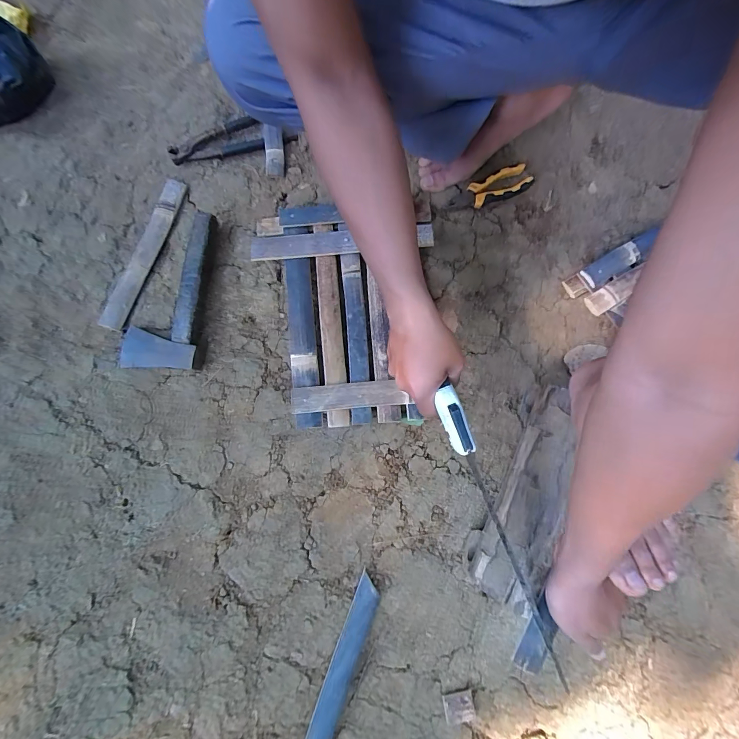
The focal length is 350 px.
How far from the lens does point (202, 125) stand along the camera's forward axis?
0.634 meters

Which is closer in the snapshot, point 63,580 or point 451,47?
point 451,47

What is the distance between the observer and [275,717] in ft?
1.628

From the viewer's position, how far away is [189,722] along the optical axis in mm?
485

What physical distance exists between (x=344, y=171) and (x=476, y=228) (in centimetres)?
32.8

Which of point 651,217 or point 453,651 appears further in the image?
point 651,217

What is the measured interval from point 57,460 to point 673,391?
75.0 cm

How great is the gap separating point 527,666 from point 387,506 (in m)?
0.240

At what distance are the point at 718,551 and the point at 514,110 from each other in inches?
28.58

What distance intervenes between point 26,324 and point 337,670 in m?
0.713

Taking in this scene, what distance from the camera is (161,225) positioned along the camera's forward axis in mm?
600

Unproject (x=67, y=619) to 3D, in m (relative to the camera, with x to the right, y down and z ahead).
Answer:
(-0.438, 0.362, 0.514)

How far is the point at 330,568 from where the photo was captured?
52.0cm

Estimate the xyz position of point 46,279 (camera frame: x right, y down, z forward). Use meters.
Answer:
(-0.532, -0.148, 0.585)

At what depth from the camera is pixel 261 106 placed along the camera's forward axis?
398mm

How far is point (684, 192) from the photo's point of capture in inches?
6.50

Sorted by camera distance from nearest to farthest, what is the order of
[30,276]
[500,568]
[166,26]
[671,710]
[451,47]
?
[451,47] → [500,568] → [671,710] → [30,276] → [166,26]

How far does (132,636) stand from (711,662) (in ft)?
2.735

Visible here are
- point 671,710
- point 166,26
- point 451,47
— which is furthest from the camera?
point 166,26

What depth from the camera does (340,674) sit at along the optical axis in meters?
0.491

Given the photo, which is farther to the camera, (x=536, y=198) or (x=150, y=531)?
(x=536, y=198)

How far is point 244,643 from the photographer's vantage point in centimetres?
50.1

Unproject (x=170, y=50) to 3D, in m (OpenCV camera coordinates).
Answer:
(-0.388, -0.623, 0.692)
